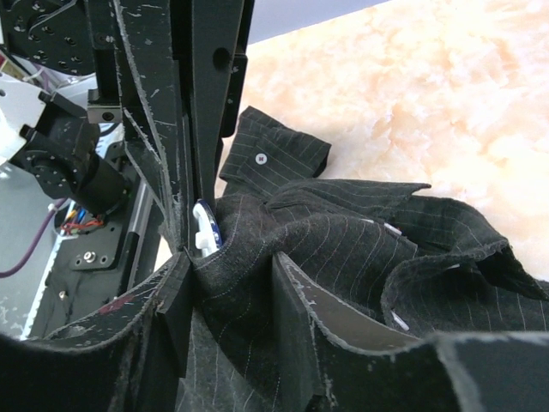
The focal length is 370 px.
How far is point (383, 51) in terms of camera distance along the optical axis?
0.45 meters

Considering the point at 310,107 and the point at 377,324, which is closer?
the point at 377,324

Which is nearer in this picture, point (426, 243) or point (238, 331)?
point (238, 331)

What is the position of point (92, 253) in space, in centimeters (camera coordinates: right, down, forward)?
(-21.8, 5.7, 42.4)

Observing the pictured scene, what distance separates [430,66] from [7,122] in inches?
16.87

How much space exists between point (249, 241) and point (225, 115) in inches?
3.05

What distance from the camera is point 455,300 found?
0.865 feet

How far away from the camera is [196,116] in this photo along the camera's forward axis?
0.14 meters

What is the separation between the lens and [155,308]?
0.283ft

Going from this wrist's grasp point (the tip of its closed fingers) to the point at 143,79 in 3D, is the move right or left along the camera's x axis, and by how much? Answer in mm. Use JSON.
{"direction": "left", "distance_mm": 32}

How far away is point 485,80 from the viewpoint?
1.260ft

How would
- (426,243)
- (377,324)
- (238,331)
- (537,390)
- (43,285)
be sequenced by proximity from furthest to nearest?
(43,285)
(426,243)
(238,331)
(377,324)
(537,390)

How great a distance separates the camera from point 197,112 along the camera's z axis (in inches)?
5.69

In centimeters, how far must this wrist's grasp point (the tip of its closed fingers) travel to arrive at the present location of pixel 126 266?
31.3

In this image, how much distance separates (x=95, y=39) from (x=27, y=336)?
0.39 metres

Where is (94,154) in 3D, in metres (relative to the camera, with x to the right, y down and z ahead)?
(-0.205, -0.059, 0.405)

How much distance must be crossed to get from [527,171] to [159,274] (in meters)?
0.33

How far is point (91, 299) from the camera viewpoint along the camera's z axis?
0.40 metres

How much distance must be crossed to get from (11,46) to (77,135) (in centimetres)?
15.6

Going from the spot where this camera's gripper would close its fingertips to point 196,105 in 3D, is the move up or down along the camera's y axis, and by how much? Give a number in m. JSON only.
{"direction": "up", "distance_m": 0.061}

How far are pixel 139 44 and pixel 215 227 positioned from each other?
0.07 meters

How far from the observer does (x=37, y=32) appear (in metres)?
0.21

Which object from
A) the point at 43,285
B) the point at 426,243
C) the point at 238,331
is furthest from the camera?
the point at 43,285

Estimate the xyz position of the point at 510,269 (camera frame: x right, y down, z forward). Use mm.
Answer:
(157, 43, 261)

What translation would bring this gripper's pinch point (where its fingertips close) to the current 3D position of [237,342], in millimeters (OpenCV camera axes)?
(4, 28, -14)

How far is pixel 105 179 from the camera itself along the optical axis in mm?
424

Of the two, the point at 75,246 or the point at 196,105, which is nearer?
the point at 196,105
